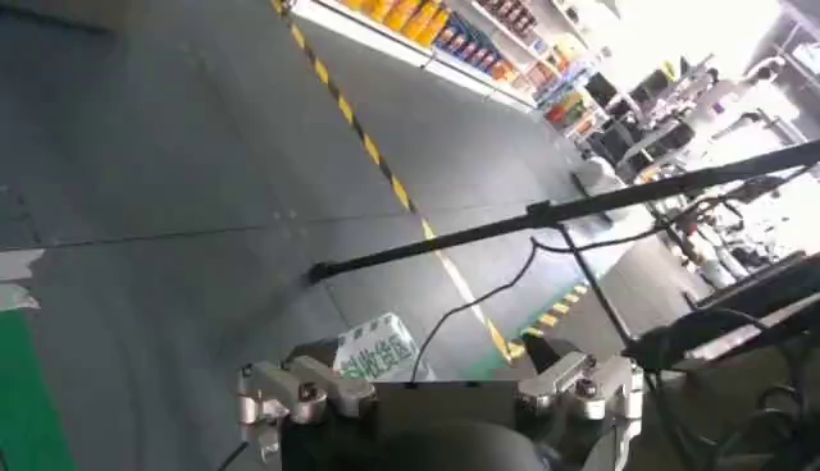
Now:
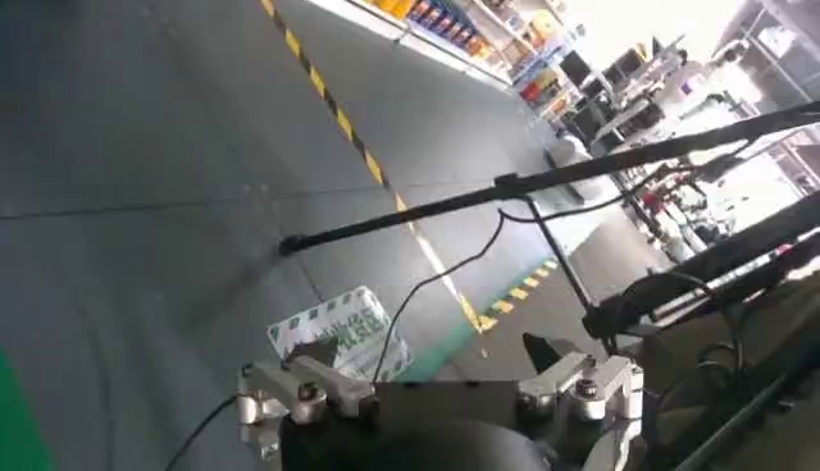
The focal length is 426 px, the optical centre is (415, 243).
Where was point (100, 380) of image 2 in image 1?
[133, 409]
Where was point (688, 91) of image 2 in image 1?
[720, 110]
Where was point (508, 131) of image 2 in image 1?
[533, 153]
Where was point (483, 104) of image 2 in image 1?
[508, 127]
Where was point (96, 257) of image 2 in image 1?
[133, 285]
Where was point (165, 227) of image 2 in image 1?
[199, 254]
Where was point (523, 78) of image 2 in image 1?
[548, 101]
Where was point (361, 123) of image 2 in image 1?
[388, 150]
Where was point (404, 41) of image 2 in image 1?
[429, 67]
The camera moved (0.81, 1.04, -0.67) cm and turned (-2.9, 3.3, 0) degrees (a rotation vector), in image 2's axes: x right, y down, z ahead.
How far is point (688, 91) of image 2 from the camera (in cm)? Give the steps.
In image 1: (720, 110)
Lens distortion: small
Without the rotation = (720, 110) rotated by (2.9, -3.3, 0) degrees = (689, 92)
Parallax in x = 689 - 688 = 1 px, too small to triangulate
Depth by eye ~ 298.1 cm
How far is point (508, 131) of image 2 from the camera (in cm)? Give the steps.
In image 1: (533, 153)
Lens distortion: small
Without the rotation = (533, 153) rotated by (2.9, -3.3, 0) degrees = (508, 132)
Parallax in y = 132 - 131 = 1 px, too small to triangulate
Depth by eye ~ 328.3 cm
